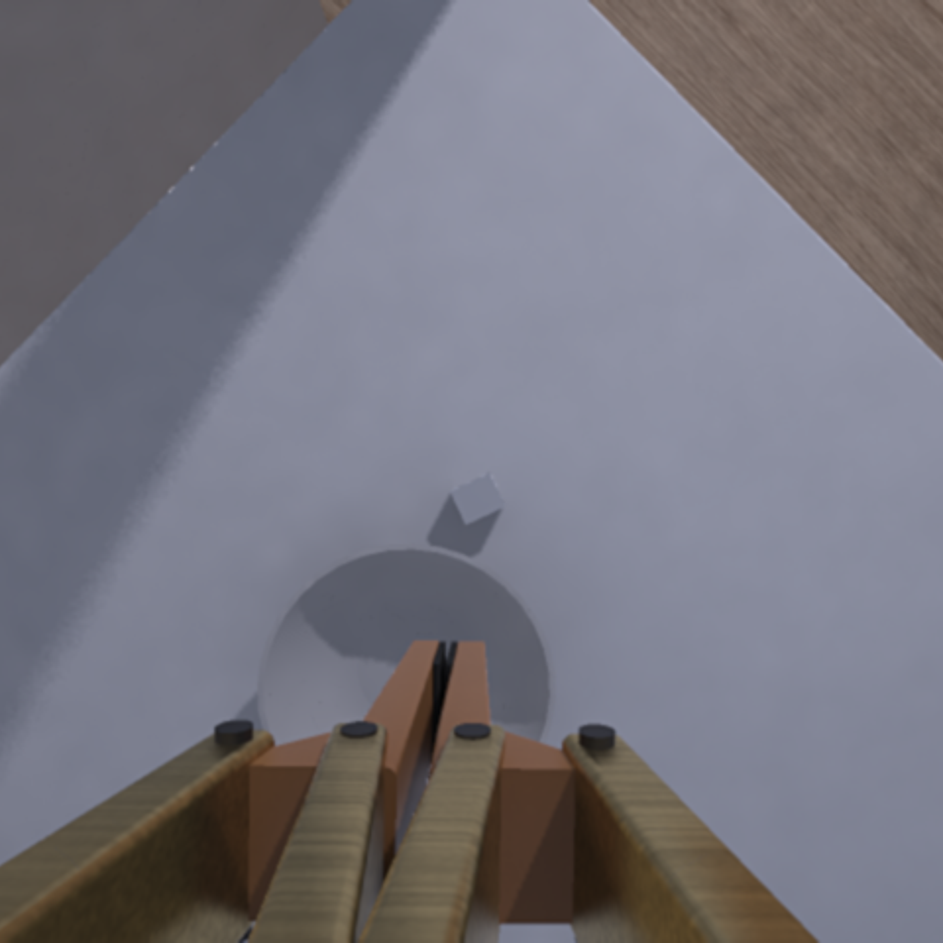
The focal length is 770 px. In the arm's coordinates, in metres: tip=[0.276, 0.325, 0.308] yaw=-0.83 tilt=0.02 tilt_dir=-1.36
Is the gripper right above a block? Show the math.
Block: at (478, 498)
Going straight down, the gripper lands at: (474, 524)
Offset right in the picture: about 0.002 m
Offset up in the picture: about 0.017 m
Picture right, in the arm's axes = (cos(yaw), sin(yaw)) = (cos(-0.83), sin(-0.83)) = (0.675, -0.738)
Picture up, in the arm's axes = (-sin(yaw), cos(yaw)) = (0.738, 0.675)
Move = offset right * picture right + offset up * picture up = 0.002 * (0.675, -0.738) + 0.017 * (0.738, 0.675) = (0.014, 0.010) m
Target = tip + move = (0.276, 0.325) + (0.014, 0.010) = (0.290, 0.335) m
Distance to move = sqrt(0.014^2 + 0.010^2) = 0.017 m
Lined up (within 0.02 m)? 0.017 < 0.02, so yes
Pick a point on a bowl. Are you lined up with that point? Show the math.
Bowl: at (376, 627)
Going straight down, the gripper lands at: (474, 524)
Offset right in the picture: about -0.056 m
Offset up in the picture: about -0.060 m
Picture right, in the arm's axes = (cos(yaw), sin(yaw)) = (cos(-0.83), sin(-0.83)) = (0.675, -0.738)
Picture up, in the arm's axes = (-sin(yaw), cos(yaw)) = (0.738, 0.675)
Move = offset right * picture right + offset up * picture up = -0.056 * (0.675, -0.738) + (-0.060) * (0.738, 0.675) = (-0.082, 0.001) m
Target = tip + move = (0.276, 0.325) + (-0.082, 0.001) = (0.194, 0.326) m
Distance to move = sqrt((-0.082)^2 + 0.001^2) = 0.082 m
Lined up (within 0.02 m)? 0.082 >= 0.02, so no
